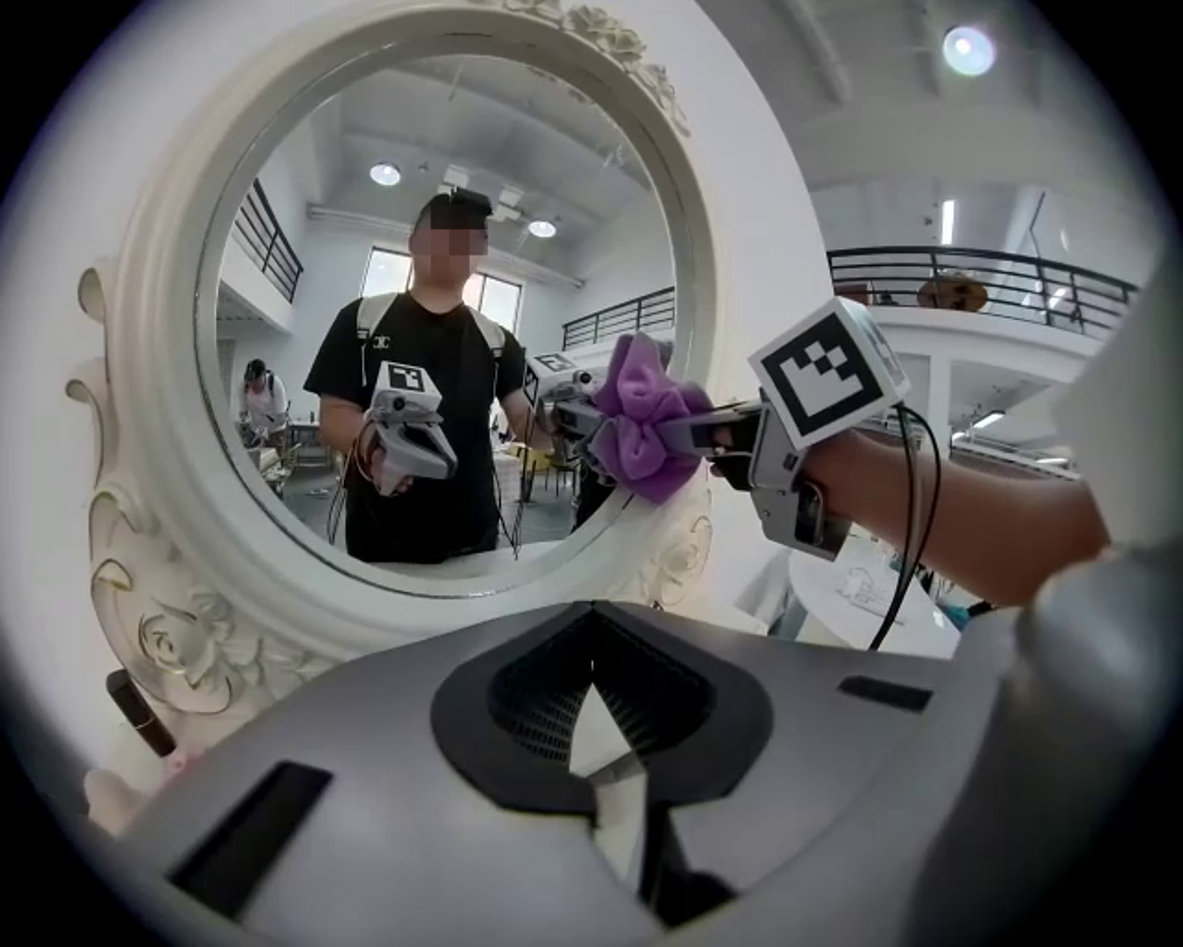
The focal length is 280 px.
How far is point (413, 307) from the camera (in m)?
0.521
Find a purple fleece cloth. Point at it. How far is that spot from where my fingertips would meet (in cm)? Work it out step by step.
Where the fingertips would meet: at (608, 598), depth ≈ 11.0 cm
Purple fleece cloth: at (638, 396), depth ≈ 25.3 cm
Forward = object depth − fingertip depth = 25.3 − 11.0 = 14.3 cm
Right of the fingertips ≈ 3.8 cm
Down from the fingertips ≈ -12.2 cm
Distance = √(forward² + right² + down²) = √(14.3² + 3.8² + (-12.2)²) = 19.2 cm
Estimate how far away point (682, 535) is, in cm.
35.3
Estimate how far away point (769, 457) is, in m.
0.157
